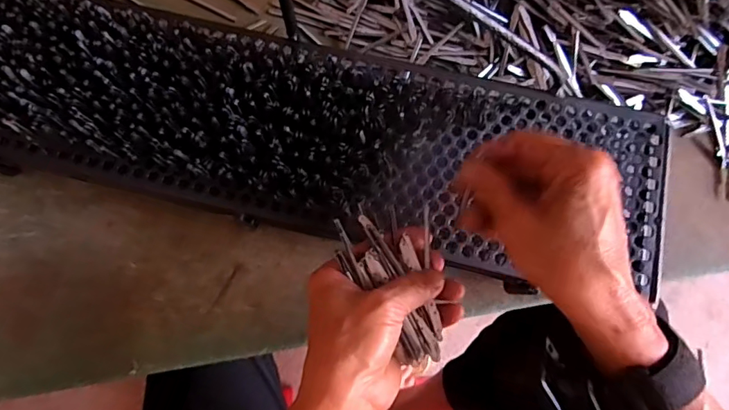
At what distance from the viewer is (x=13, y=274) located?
0.416m

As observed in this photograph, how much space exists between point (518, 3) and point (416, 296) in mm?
292

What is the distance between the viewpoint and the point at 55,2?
384 millimetres

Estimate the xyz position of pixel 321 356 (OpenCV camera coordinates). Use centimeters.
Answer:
(-2.4, 8.3, 28.0)

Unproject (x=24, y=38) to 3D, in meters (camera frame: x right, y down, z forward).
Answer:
(-0.262, -0.129, 0.370)

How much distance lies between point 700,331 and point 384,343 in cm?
97.5

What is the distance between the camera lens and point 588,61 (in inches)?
17.45

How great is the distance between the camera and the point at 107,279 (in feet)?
1.373

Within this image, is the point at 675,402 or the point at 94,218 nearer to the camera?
the point at 675,402

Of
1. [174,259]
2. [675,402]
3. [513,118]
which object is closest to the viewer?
[675,402]

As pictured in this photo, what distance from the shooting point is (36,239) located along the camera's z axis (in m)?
0.424

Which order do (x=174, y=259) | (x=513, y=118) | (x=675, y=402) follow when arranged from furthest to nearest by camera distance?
(x=174, y=259) → (x=513, y=118) → (x=675, y=402)

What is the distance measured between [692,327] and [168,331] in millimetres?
1001

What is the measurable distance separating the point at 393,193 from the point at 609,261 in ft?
0.523

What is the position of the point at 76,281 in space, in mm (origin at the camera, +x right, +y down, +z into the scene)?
(-244, 64, 420)

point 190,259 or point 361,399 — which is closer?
point 361,399

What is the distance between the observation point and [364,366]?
0.890 ft

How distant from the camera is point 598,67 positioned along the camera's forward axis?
458 millimetres

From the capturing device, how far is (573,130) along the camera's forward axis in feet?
1.257

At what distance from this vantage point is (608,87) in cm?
44.9

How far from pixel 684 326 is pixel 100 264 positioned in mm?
1035

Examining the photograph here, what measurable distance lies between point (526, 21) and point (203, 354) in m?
0.398
